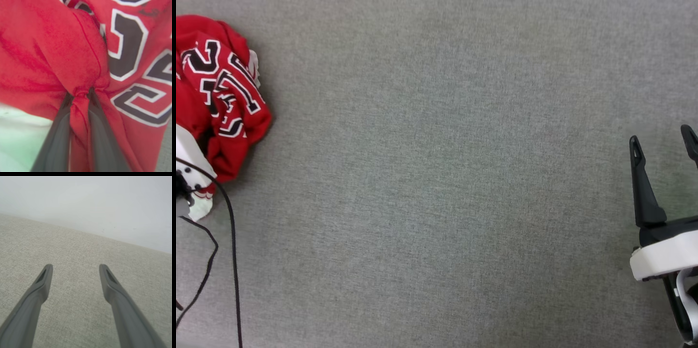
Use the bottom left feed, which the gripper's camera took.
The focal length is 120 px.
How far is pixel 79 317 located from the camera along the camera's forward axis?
0.14 meters

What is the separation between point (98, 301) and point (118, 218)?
35.9 cm

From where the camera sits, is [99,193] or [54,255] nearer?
[54,255]

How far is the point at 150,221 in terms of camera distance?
0.41 m

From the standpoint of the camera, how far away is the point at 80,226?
1.597 ft

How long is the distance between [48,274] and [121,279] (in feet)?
0.46

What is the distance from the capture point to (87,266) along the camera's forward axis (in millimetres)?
211

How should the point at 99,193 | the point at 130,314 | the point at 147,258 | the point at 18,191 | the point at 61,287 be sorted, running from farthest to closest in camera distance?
the point at 18,191, the point at 99,193, the point at 147,258, the point at 61,287, the point at 130,314

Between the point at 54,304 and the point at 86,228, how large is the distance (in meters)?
0.39

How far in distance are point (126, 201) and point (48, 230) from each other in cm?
27.5

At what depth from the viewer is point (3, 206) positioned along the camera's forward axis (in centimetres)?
52.5

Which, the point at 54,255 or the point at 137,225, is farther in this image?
the point at 137,225

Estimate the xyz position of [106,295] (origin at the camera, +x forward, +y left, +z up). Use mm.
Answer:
(87, -15, -25)

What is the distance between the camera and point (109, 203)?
1.344 ft

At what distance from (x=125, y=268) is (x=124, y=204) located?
0.28 m

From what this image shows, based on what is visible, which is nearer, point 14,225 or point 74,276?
point 74,276

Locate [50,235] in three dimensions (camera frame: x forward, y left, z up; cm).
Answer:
(27.9, 8.6, 6.5)

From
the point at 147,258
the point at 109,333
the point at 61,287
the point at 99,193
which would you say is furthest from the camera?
the point at 99,193

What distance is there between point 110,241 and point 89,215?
198 millimetres

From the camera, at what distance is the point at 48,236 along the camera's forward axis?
0.27 m

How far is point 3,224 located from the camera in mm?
295

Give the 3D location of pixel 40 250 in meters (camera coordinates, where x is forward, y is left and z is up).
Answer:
(0.225, 0.091, 0.023)

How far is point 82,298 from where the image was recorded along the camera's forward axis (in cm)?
16.2
